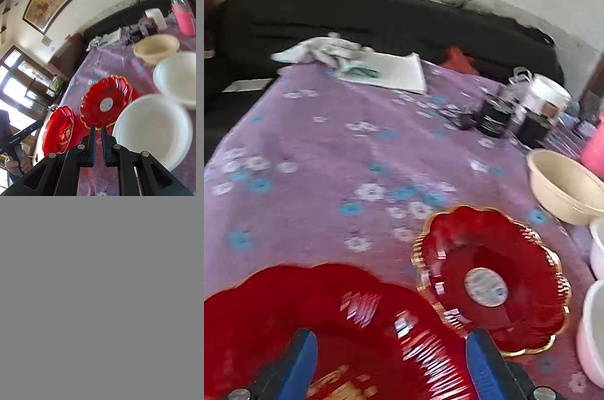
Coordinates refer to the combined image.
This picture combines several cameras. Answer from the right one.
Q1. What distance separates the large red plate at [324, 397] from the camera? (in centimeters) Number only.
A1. 16.9

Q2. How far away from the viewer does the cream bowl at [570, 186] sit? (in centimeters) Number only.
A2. 44.9

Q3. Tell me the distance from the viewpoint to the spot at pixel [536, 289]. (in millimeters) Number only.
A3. 282

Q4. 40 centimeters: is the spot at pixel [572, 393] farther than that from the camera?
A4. Nope

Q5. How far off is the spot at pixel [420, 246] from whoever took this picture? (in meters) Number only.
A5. 0.264

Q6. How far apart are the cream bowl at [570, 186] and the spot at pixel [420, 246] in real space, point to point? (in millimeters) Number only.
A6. 321

